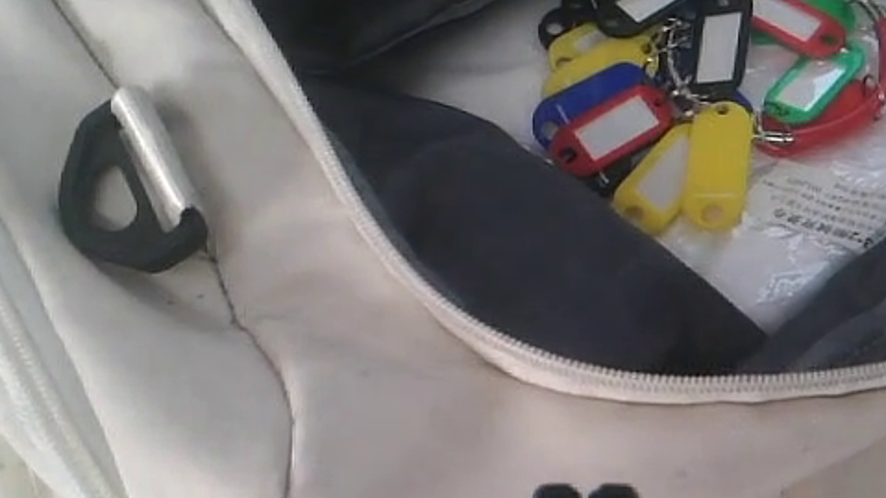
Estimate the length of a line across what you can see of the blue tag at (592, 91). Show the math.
True span ≈ 4.4 cm
Edge pixels: (533, 131), (632, 65)
Span in pixels = √((632 − 533)² + (131 − 65)²) = 119 px
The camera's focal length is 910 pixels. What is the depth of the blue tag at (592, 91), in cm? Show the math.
Distance = focal length × true span / span in pixels = 910 × 4.4 / 119 = 33.6 cm
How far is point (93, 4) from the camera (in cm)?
21.4
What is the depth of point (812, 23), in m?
0.343
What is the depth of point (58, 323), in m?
0.157
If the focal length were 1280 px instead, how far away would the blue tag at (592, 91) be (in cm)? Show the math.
Distance = focal length × true span / span in pixels = 1280 × 4.4 / 119 = 47.3 cm
